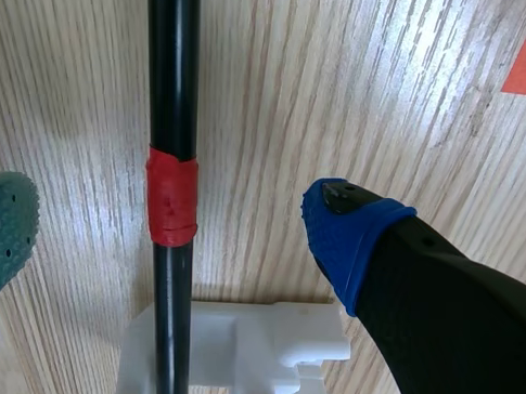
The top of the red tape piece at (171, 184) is 1.0in above the tabletop.
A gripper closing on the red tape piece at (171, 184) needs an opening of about 0.5in.
